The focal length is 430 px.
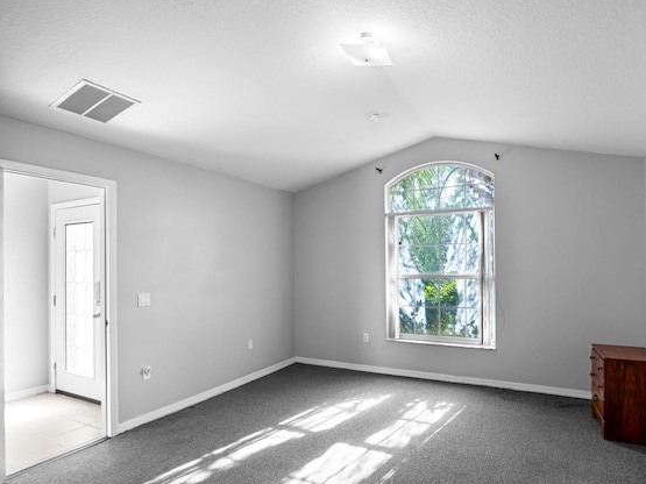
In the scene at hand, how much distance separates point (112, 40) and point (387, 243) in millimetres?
3621

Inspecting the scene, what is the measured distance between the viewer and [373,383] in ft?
15.6

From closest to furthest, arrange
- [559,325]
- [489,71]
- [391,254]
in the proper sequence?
[489,71], [559,325], [391,254]

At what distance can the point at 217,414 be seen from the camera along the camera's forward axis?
12.7 feet

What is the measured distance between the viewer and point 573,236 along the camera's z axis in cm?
424

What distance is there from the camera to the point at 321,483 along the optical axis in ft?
8.60

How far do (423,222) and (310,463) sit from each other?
10.1 ft

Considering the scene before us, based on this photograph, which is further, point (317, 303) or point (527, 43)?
point (317, 303)

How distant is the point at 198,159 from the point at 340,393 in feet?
9.10

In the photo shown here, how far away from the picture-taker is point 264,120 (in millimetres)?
3582

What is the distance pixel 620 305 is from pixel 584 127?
1.80 m

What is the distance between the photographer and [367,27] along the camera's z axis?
2.45m

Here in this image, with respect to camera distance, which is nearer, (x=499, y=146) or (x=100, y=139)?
(x=100, y=139)

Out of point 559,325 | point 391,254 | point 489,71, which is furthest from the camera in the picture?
point 391,254

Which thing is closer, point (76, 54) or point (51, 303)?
point (76, 54)

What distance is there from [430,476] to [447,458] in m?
0.30

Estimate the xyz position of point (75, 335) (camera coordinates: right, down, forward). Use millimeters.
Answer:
(-2662, 1012, 4648)

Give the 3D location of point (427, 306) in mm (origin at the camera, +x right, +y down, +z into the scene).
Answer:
(1255, 774, 5036)

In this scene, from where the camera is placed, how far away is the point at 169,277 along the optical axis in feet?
13.2

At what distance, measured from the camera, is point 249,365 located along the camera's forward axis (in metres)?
4.98

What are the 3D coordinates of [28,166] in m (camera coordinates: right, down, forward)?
(-2.03, -0.51, 3.02)

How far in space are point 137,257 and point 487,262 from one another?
140 inches

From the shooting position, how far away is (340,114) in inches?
147
